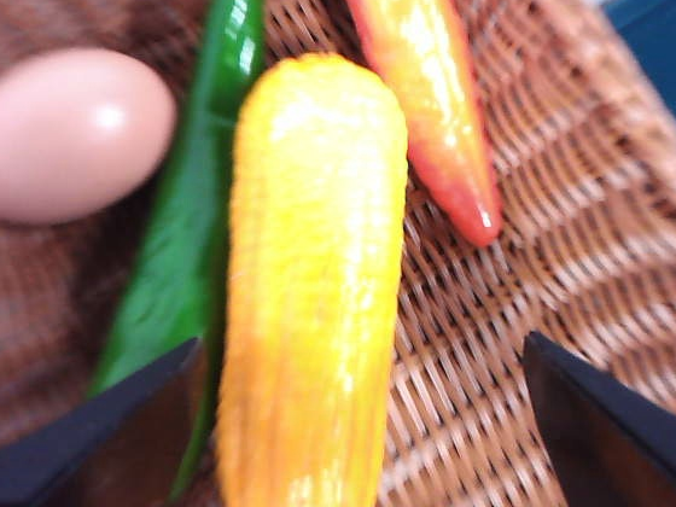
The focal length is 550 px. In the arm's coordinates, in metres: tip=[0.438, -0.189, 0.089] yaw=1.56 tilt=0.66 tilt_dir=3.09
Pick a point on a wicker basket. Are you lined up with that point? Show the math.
Wicker basket: pixel (616, 258)
Where the gripper would land if lowered straight down: (369, 351)
Error right in the image ~ 0.071 m
Error up in the image ~ 0.028 m
Image right, in the arm's axes = (cos(yaw), sin(yaw)) = (cos(1.56), sin(1.56)) = (0.011, 1.000)
Image up, in the arm's axes = (-sin(yaw), cos(yaw)) = (-1.000, 0.011)
Move = error right * image right + error up * image up = 0.071 * (0.011, 1.000) + 0.028 * (-1.000, 0.011) = (-0.027, 0.071) m
Target = tip + move = (0.438, -0.189) + (-0.027, 0.071) = (0.411, -0.118) m
Distance to move = sqrt((-0.027)**2 + 0.071**2) = 0.076 m
Lined up (within 0.02 m)? 0.076 >= 0.02, so no
